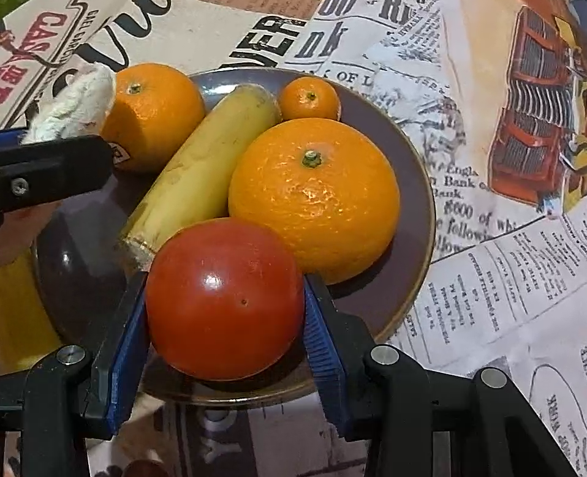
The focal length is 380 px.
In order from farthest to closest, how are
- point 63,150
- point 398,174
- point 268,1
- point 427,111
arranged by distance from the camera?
point 268,1, point 427,111, point 398,174, point 63,150

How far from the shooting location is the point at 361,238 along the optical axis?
0.129 m

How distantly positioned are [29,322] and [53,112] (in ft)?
0.282

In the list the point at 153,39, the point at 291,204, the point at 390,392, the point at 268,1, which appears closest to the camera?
the point at 390,392

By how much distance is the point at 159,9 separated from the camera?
281mm

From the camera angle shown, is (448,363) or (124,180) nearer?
(448,363)

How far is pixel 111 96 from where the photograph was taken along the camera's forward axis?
12.1cm

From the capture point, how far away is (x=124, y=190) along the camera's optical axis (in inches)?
7.31

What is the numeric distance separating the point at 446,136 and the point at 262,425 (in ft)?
0.585

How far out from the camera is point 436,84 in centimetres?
23.1

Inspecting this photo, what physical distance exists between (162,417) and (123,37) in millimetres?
289

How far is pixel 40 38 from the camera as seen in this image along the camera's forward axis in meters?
0.283

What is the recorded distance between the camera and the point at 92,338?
82mm

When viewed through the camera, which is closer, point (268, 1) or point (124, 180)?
point (124, 180)

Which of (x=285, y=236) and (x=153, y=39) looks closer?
(x=285, y=236)

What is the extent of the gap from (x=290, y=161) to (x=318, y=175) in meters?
0.011

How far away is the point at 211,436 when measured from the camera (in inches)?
5.07

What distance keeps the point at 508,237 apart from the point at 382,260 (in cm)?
7.5

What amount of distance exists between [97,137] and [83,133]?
0.011 meters

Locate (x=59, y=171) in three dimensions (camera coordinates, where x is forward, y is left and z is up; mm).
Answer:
(90, 65, 18)

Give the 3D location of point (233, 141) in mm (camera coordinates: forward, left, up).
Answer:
(161, 26, 42)

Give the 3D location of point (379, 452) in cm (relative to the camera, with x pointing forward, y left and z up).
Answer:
(5.9, -1.7, -3.8)

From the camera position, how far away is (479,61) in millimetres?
248
